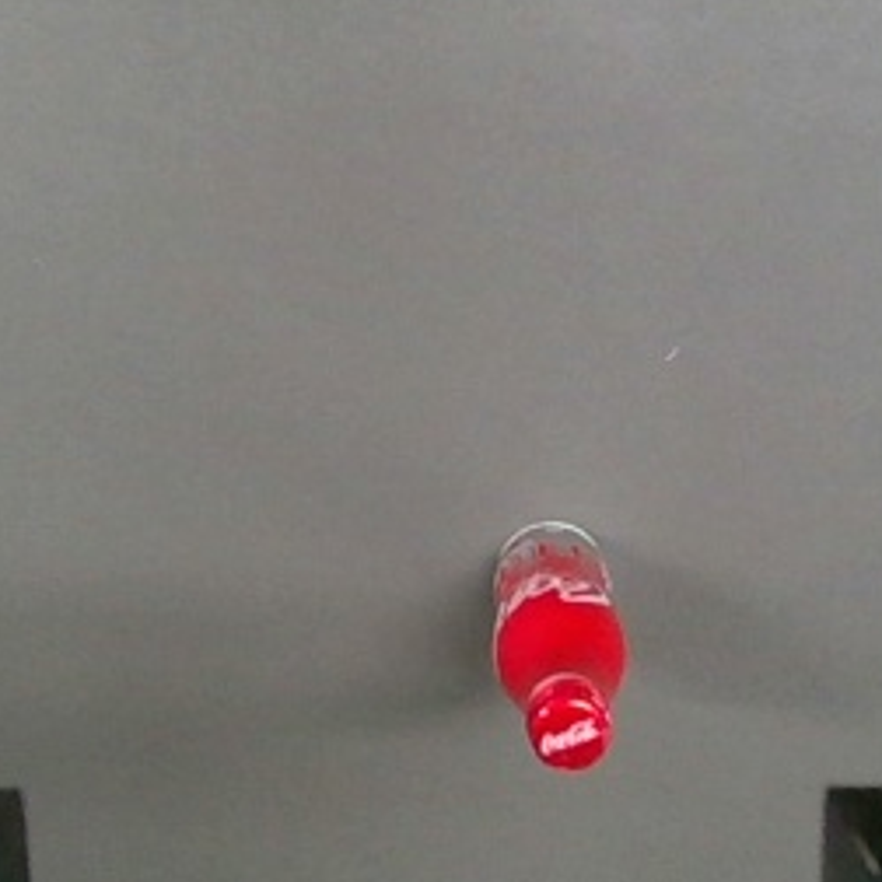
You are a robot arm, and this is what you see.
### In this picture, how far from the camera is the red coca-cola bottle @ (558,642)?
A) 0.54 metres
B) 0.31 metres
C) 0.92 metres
A) 0.54 metres

